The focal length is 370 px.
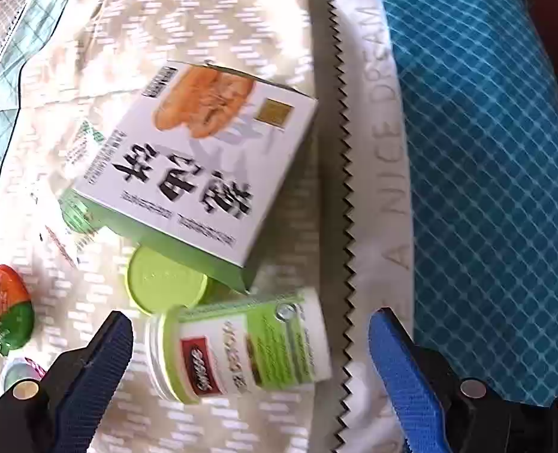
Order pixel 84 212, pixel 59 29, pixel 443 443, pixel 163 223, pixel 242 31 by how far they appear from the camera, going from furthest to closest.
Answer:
pixel 59 29 > pixel 242 31 > pixel 84 212 > pixel 163 223 > pixel 443 443

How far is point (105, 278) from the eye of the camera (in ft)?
0.745

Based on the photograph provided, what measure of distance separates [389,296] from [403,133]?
4.06 inches

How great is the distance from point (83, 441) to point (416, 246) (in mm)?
197

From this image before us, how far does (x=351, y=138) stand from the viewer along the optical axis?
0.746 feet

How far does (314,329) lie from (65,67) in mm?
306

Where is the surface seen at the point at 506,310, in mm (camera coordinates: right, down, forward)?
(144, 53, 196)

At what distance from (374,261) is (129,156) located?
0.471 feet

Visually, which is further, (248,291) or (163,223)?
(248,291)

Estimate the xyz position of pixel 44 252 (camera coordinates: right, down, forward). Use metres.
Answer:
(-0.175, 0.020, 0.236)

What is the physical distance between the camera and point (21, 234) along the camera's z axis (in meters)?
0.242

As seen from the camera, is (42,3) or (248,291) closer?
(248,291)

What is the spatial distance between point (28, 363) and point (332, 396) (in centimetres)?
19.6

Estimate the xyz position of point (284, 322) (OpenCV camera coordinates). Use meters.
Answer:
(0.003, 0.044, 0.166)

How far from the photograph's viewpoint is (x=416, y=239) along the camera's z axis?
0.212 m

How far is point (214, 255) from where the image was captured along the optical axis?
153mm

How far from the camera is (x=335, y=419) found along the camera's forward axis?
18.6 cm

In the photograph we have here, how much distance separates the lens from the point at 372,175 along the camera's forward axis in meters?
0.218

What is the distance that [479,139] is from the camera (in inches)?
8.48

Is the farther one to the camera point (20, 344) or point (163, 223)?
point (20, 344)

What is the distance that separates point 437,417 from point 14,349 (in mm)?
284

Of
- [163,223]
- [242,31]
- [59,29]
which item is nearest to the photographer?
[163,223]

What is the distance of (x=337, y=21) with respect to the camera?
9.95 inches
